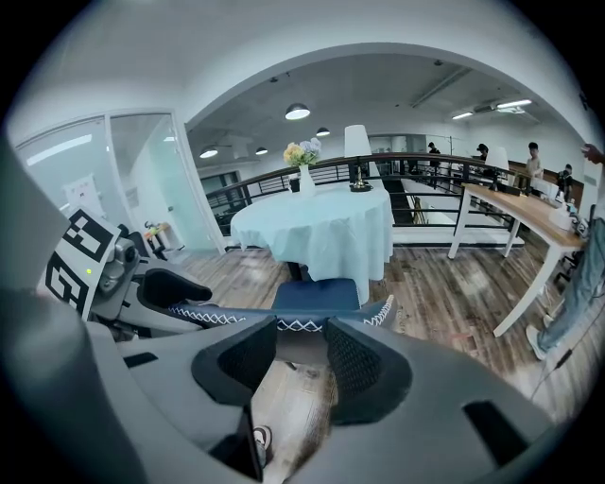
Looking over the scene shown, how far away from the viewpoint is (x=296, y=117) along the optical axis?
233.5cm

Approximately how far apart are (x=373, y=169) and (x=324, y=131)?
2.238 m

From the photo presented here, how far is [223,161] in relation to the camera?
3955 mm

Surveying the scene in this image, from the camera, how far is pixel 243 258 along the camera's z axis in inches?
76.06

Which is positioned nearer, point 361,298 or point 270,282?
point 361,298

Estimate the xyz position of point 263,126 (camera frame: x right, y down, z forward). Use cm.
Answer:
(-141.3, -435.7, 416.1)

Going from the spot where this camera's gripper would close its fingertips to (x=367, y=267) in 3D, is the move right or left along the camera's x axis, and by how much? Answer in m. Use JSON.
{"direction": "right", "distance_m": 0.302}

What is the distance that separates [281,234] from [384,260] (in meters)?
0.559

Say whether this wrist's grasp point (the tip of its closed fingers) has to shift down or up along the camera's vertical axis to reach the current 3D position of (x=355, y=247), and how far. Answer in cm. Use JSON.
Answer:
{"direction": "up", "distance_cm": 5.1}

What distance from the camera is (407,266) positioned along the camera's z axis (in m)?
1.174

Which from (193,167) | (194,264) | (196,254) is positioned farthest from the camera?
(196,254)

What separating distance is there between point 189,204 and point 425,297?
3.027 metres

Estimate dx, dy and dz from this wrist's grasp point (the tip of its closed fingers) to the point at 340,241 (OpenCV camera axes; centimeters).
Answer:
(15.3, -7.3, 42.8)

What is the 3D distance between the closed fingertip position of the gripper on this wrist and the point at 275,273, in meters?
1.440

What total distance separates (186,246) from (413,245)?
3750mm

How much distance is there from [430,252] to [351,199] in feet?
4.296

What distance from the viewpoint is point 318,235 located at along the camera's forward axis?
0.505 metres

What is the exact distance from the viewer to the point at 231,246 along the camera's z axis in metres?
2.283

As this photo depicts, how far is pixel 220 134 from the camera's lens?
138.79 inches

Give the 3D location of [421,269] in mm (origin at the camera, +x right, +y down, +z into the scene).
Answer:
(1095, 213, 1088)

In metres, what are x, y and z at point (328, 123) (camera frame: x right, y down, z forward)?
(0.953, -4.517, 4.225)

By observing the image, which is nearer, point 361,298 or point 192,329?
point 192,329

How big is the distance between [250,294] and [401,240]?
1707mm

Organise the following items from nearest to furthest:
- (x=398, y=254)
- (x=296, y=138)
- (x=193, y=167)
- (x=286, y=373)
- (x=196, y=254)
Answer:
(x=286, y=373) → (x=398, y=254) → (x=193, y=167) → (x=196, y=254) → (x=296, y=138)

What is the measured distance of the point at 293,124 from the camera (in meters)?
4.334

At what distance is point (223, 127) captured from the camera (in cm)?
343.4

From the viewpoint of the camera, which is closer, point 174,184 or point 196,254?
point 174,184
